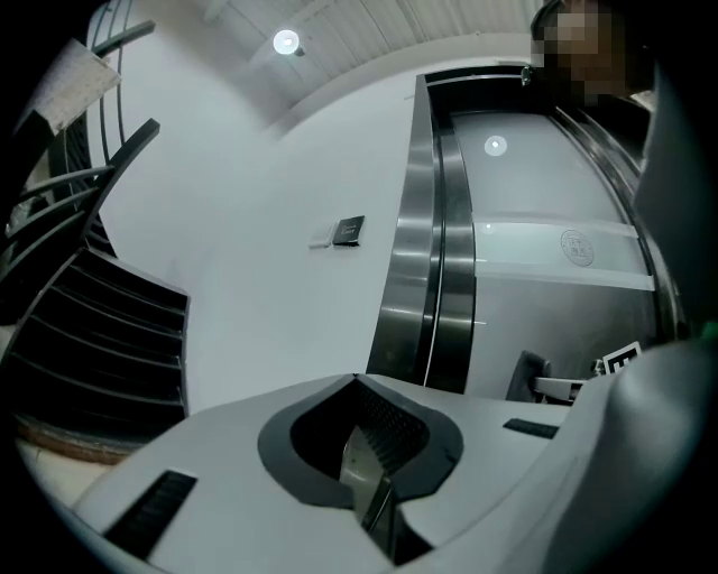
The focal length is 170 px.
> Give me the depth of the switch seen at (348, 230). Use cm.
48.2 cm
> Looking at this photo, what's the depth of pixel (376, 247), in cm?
42.1 cm
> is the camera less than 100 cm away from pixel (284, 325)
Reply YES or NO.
YES
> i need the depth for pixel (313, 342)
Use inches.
15.5 in
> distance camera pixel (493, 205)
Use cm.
45.7 cm
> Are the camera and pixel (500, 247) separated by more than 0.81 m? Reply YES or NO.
NO
